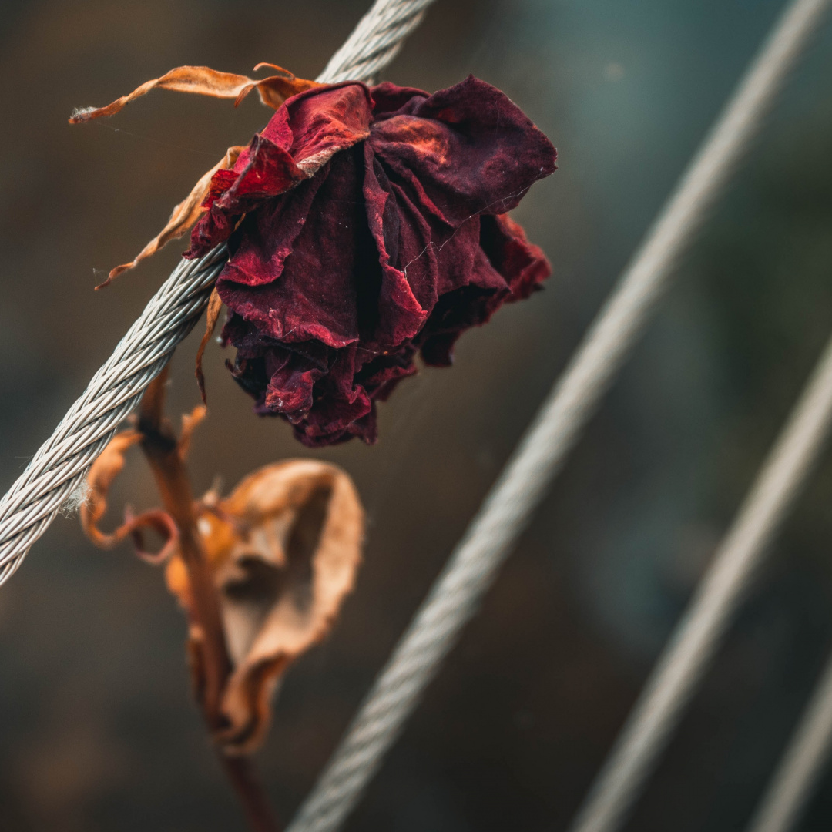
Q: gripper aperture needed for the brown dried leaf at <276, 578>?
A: about 27 millimeters
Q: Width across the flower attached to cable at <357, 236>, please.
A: about 44 millimeters
